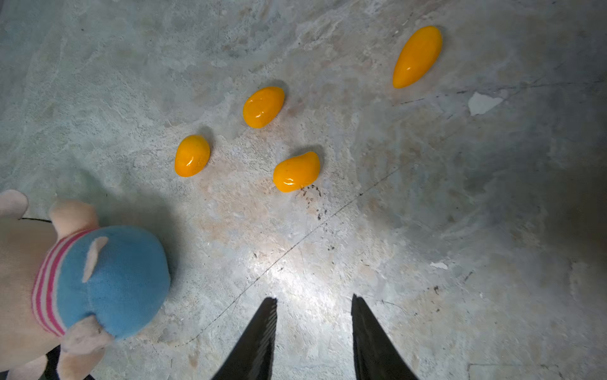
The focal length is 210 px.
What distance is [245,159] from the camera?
0.194 meters

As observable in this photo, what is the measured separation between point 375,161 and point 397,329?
0.398ft

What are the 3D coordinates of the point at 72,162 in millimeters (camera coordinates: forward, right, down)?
(245, -273, -27)

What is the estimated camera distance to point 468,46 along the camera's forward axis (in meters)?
0.153

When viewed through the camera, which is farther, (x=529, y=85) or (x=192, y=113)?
(x=192, y=113)

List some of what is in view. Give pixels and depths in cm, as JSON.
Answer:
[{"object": "plush toy", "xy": [98, 279], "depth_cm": 15.2}]

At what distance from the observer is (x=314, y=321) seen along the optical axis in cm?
17.9

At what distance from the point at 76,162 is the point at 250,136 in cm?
21.9

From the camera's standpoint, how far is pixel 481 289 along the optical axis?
15.1cm

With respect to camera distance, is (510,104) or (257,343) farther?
(510,104)

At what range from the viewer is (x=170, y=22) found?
213 millimetres

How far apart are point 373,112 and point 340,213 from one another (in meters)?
0.080

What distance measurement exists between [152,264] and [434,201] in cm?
23.3

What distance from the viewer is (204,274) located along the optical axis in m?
0.204

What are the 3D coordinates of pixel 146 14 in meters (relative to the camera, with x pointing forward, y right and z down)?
(0.220, -0.169, -0.167)

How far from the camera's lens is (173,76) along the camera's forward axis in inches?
8.36

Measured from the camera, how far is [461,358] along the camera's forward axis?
154 millimetres

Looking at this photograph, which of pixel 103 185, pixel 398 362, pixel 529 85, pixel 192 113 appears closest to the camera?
pixel 398 362
